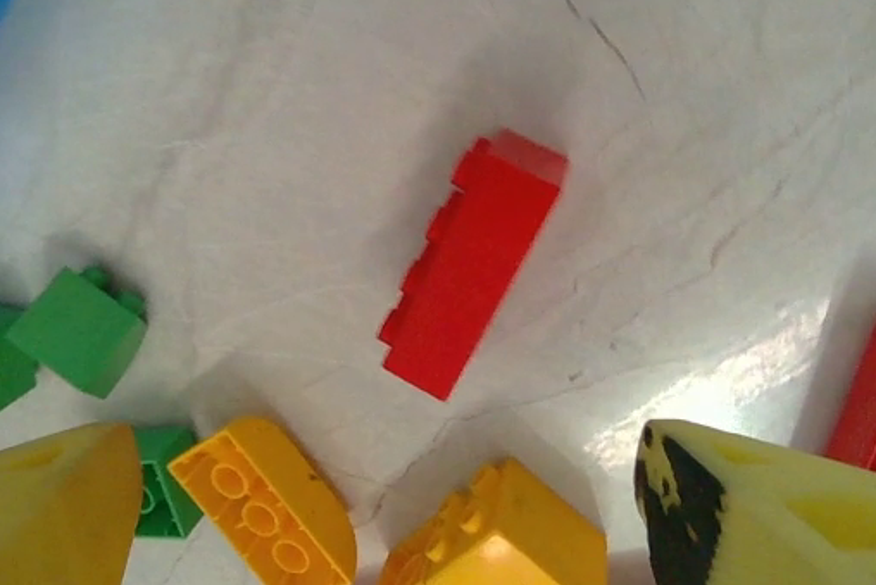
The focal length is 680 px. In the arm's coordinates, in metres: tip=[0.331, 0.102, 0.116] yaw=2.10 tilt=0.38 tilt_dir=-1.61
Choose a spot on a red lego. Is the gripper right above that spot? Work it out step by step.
Red lego: pixel (473, 263)
Where the gripper would land: (483, 272)
Offset right in the image ≈ -0.002 m
Offset up in the image ≈ 0.002 m
Image right, in the arm's axes = (cos(yaw), sin(yaw)) = (cos(2.10), sin(2.10)) = (-0.505, 0.863)
Image up, in the arm's axes = (-sin(yaw), cos(yaw)) = (-0.863, -0.505)
Move = offset right · image right + offset up · image up = -0.002 · (-0.505, 0.863) + 0.002 · (-0.863, -0.505) = (-0.001, -0.003) m
New position = tip + move = (0.331, 0.102) + (-0.001, -0.003) = (0.330, 0.099) m
Distance to move = √((-0.001)² + (-0.003)²) = 0.003 m
Lined up (within 0.02 m)? 0.003 < 0.02, so yes
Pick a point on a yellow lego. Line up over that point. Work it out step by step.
Yellow lego: pixel (495, 544)
Where the gripper would land: (483, 272)
Offset right in the image ≈ 0.005 m
Offset up in the image ≈ -0.077 m
Image right, in the arm's axes = (cos(yaw), sin(yaw)) = (cos(2.10), sin(2.10)) = (-0.505, 0.863)
Image up, in the arm's axes = (-sin(yaw), cos(yaw)) = (-0.863, -0.505)
Move = offset right · image right + offset up · image up = 0.005 · (-0.505, 0.863) + (-0.077) · (-0.863, -0.505) = (0.064, 0.043) m
New position = tip + move = (0.331, 0.102) + (0.064, 0.043) = (0.395, 0.145) m
Distance to move = √(0.064² + 0.043²) = 0.077 m
Lined up already (within 0.02 m)? 0.077 ≥ 0.02, so no
